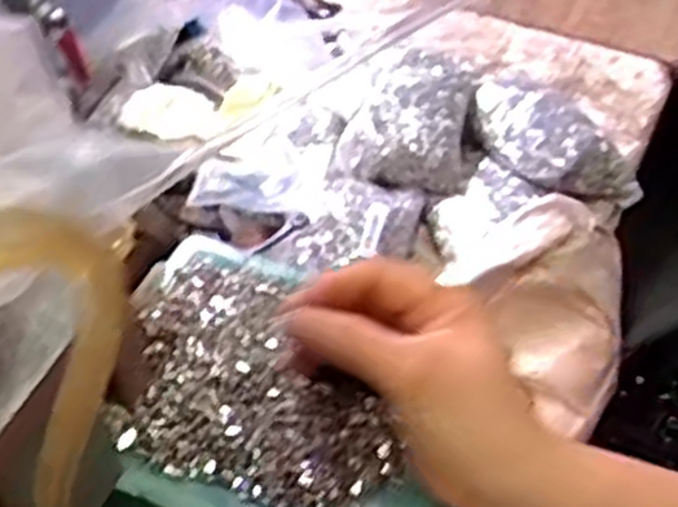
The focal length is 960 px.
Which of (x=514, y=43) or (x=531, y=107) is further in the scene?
(x=514, y=43)

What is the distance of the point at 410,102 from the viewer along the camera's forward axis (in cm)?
62.8

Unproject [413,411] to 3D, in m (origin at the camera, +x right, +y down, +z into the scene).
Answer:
(0.030, 0.065, 0.388)

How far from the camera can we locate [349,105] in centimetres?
64.4

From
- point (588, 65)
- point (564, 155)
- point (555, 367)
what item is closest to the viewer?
point (555, 367)

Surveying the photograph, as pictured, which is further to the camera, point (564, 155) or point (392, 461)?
point (564, 155)

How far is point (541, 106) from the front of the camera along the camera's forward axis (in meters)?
0.625

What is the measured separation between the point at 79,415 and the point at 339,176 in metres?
0.444

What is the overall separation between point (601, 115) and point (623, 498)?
0.361 metres

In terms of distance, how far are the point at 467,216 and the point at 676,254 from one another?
19.29 inches

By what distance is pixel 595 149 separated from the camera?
61.5cm

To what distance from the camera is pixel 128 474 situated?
17.19 inches

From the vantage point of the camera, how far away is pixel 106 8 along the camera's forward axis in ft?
2.139

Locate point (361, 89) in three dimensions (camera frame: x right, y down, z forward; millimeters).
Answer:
(15, -107, 635)

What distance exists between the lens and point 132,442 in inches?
17.72

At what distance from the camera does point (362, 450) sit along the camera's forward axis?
44.8 centimetres

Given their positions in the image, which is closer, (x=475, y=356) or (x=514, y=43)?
(x=475, y=356)

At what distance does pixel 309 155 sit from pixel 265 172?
4.2 centimetres

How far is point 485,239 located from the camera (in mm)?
585

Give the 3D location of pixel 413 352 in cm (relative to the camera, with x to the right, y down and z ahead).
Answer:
(3.1, 4.1, 39.5)

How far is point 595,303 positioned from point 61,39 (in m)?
0.331

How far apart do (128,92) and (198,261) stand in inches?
7.88

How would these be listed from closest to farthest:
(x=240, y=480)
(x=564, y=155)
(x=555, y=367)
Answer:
(x=240, y=480) < (x=555, y=367) < (x=564, y=155)
